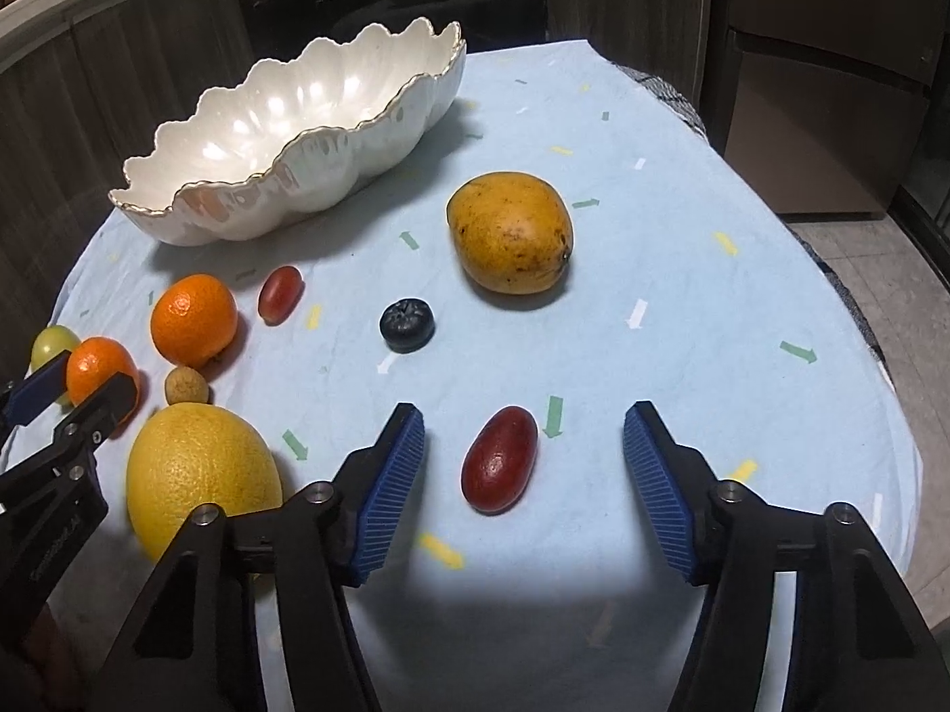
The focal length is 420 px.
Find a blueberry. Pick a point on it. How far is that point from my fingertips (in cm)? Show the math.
Where the fingertips would meet: pixel (527, 415), depth ≈ 12.9 cm
Blueberry: pixel (406, 324), depth ≈ 15.2 cm
Ahead = object depth − fingertip depth = 15.2 − 12.9 = 2.3 cm
Right of the fingertips ≈ -4.5 cm
Down from the fingertips ≈ -2.7 cm
Total distance = √(ahead² + right² + down²) = √(2.3² + (-4.5)² + (-2.7)²) = 5.7 cm
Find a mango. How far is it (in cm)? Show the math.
Pixel: (510, 230)
Opposite edges: (454, 248), (570, 219)
Span in pixels = √((570 − 454)² + (248 − 219)²) = 120 px
Real span ≈ 4.6 cm
Distance from the camera = focal length × real span / span in pixels = 420 × 4.6 / 120 = 16.1 cm
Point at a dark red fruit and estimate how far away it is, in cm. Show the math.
Pixel: (500, 457)
Opposite edges: (470, 447), (532, 473)
Span in pixels = √((532 − 470)² + (473 − 447)²) = 67 px
Real span ≈ 1.9 cm
Distance from the camera = focal length × real span / span in pixels = 420 × 1.9 / 67 = 11.9 cm
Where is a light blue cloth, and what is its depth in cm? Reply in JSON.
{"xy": [686, 308], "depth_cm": 15.6}
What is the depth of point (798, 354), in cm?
13.4
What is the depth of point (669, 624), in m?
0.082
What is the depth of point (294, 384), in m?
0.148
